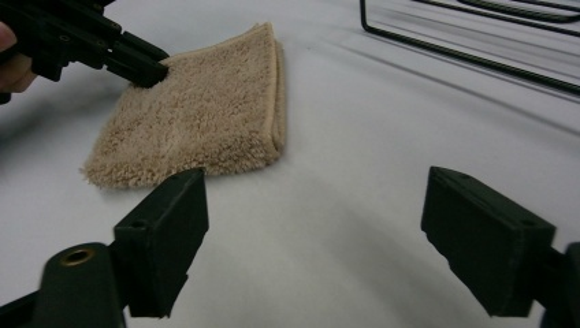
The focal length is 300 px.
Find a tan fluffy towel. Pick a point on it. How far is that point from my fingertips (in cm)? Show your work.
Where the fingertips would meet: pixel (312, 181), depth ≈ 11.2 cm
Tan fluffy towel: pixel (204, 120), depth ≈ 19.4 cm
Forward = object depth - fingertip depth = 19.4 - 11.2 = 8.2 cm
Right of the fingertips ≈ -6.4 cm
Down from the fingertips ≈ -3.5 cm
Total distance = √(forward² + right² + down²) = √(8.2² + (-6.4)² + (-3.5)²) = 11.0 cm
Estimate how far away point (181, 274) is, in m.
0.077
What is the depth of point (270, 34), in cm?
22.8
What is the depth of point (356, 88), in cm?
20.2
